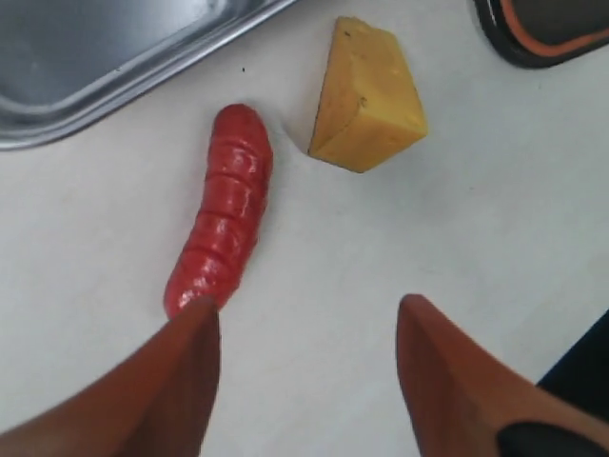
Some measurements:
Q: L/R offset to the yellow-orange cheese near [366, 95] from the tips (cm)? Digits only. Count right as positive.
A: 2.4
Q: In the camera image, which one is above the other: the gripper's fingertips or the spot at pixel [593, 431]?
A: The gripper's fingertips.
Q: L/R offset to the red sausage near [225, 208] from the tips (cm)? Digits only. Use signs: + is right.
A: -3.2
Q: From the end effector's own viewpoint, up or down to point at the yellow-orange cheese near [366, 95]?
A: up
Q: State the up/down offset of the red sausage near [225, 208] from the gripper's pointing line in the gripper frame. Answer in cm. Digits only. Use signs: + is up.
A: 0.6
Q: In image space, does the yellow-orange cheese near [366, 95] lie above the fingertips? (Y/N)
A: Y.
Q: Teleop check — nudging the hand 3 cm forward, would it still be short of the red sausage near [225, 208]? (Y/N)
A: Y.
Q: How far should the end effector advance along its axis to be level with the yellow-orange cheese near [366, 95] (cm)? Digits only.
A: 9.3
